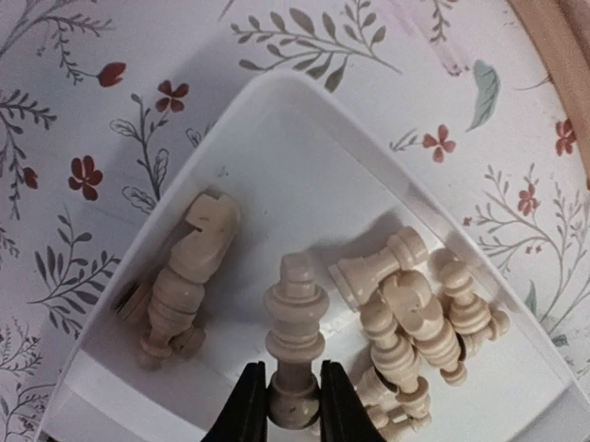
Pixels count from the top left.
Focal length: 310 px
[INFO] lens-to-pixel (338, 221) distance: 10.4 centimeters
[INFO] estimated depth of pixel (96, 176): 10.0 centimeters
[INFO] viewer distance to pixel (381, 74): 9.4 centimeters
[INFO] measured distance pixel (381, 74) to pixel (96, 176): 10.6 centimeters
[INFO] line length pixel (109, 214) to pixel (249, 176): 5.5 centimeters
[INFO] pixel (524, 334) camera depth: 11.9 centimeters
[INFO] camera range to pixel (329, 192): 10.2 centimeters
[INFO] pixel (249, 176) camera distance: 10.0 centimeters
